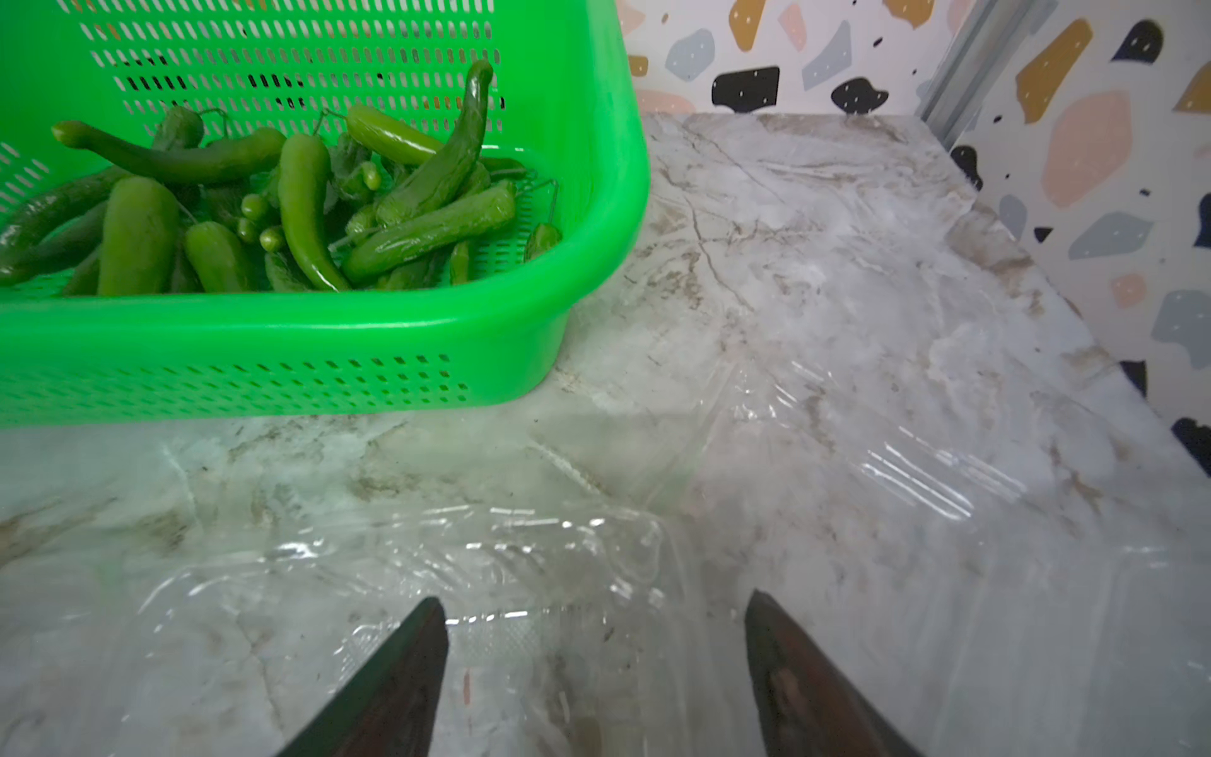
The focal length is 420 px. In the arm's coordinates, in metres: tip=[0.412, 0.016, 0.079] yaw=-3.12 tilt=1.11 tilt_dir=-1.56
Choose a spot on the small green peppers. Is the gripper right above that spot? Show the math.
Small green peppers: pixel (296, 209)
Going straight down, the gripper lands at: (594, 652)
Gap right in the image ≈ -0.147 m
Gap up in the image ≈ 0.168 m
Image right, in the arm's axes = (cos(yaw), sin(yaw)) = (cos(-3.12), sin(-3.12)) = (-1.000, -0.022)
Image up, in the arm's axes = (-sin(yaw), cos(yaw)) = (0.022, -1.000)
Move = gap right * image right + gap up * image up = -0.147 * (-1.000, -0.022) + 0.168 * (0.022, -1.000) = (0.151, -0.165) m
New position = tip + move = (0.412, 0.016) + (0.151, -0.165) = (0.563, -0.149) m
Length of the move = sqrt(0.151^2 + (-0.165)^2) = 0.224 m
Lined up (within 0.02 m)? 0.224 >= 0.02, so no
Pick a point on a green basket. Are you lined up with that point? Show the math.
Green basket: pixel (368, 328)
Going straight down, the gripper lands at: (594, 652)
Gap right in the image ≈ -0.057 m
Gap up in the image ≈ 0.054 m
Image right, in the arm's axes = (cos(yaw), sin(yaw)) = (cos(-3.12), sin(-3.12)) = (-1.000, -0.022)
Image up, in the arm's axes = (-sin(yaw), cos(yaw)) = (0.022, -1.000)
Move = gap right * image right + gap up * image up = -0.057 * (-1.000, -0.022) + 0.054 * (0.022, -1.000) = (0.058, -0.053) m
New position = tip + move = (0.412, 0.016) + (0.058, -0.053) = (0.470, -0.037) m
Length of the move = sqrt(0.058^2 + (-0.053)^2) = 0.079 m
Lined up (within 0.02 m)? 0.079 >= 0.02, so no
